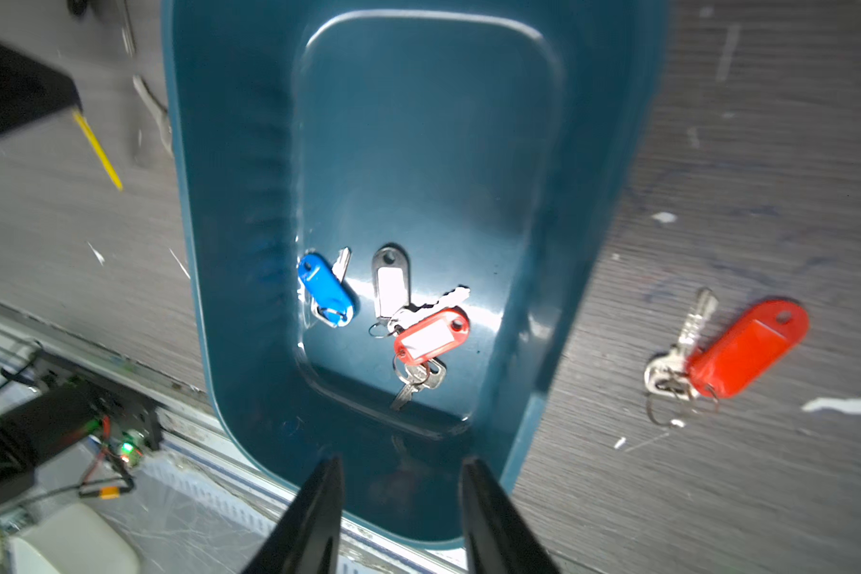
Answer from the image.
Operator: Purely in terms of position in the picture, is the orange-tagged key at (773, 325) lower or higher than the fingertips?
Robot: higher
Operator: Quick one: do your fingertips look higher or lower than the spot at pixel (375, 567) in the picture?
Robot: higher
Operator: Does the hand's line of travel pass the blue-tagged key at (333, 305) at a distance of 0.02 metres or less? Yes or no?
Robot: no
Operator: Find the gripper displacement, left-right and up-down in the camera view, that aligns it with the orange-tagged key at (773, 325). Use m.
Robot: right 0.150, up 0.015
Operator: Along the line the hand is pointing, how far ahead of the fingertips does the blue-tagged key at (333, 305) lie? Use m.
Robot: 0.116
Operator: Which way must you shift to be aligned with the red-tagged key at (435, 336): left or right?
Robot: right
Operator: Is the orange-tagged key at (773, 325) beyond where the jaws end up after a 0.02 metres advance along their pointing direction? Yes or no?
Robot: yes
